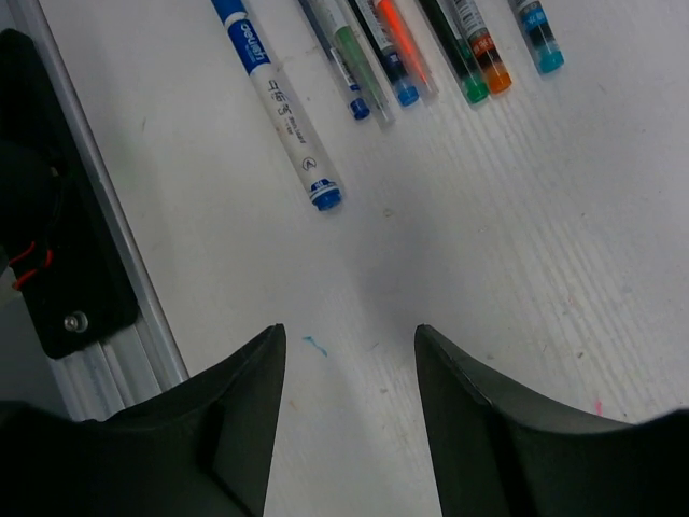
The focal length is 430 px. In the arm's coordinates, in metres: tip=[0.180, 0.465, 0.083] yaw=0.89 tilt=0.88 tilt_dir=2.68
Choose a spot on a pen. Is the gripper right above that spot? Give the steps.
Pen: pixel (348, 85)
Spot straight below the gripper: (385, 296)
Gap right in the image ≈ -0.017 m
Gap up in the image ≈ 0.106 m
Image right, in the arm's axes = (cos(yaw), sin(yaw)) = (cos(0.89), sin(0.89)) = (0.629, 0.777)
Image up, in the arm's axes = (-sin(yaw), cos(yaw)) = (-0.777, 0.629)
Move = gap right × image right + gap up × image up = -0.017 × (0.629, 0.777) + 0.106 × (-0.777, 0.629) = (-0.093, 0.053) m
Goal = tip + move = (0.180, 0.465) + (-0.093, 0.053) = (0.087, 0.518) m
Length of the move = √((-0.093)² + 0.053²) = 0.107 m
Lined up (within 0.02 m)? 0.107 ≥ 0.02, so no
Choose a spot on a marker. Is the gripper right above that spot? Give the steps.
Marker: pixel (314, 171)
Spot straight below the gripper: (385, 296)
Gap right in the image ≈ -0.033 m
Gap up in the image ≈ 0.062 m
Image right, in the arm's axes = (cos(yaw), sin(yaw)) = (cos(0.89), sin(0.89)) = (0.629, 0.777)
Image up, in the arm's axes = (-sin(yaw), cos(yaw)) = (-0.777, 0.629)
Move = gap right × image right + gap up × image up = -0.033 × (0.629, 0.777) + 0.062 × (-0.777, 0.629) = (-0.069, 0.013) m
Goal = tip + move = (0.180, 0.465) + (-0.069, 0.013) = (0.111, 0.478) m
Length of the move = √((-0.069)² + 0.013²) = 0.070 m
Lined up (within 0.02 m)? 0.070 ≥ 0.02, so no
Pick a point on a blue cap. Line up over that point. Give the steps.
Blue cap: pixel (331, 198)
Spot straight below the gripper: (385, 296)
Gap right in the image ≈ -0.025 m
Gap up in the image ≈ 0.049 m
Image right, in the arm's axes = (cos(yaw), sin(yaw)) = (cos(0.89), sin(0.89)) = (0.629, 0.777)
Image up, in the arm's axes = (-sin(yaw), cos(yaw)) = (-0.777, 0.629)
Move = gap right × image right + gap up × image up = -0.025 × (0.629, 0.777) + 0.049 × (-0.777, 0.629) = (-0.054, 0.011) m
Goal = tip + move = (0.180, 0.465) + (-0.054, 0.011) = (0.126, 0.476) m
Length of the move = √((-0.054)² + 0.011²) = 0.055 m
Lined up before the move (within 0.02 m)? 0.055 ≥ 0.02, so no
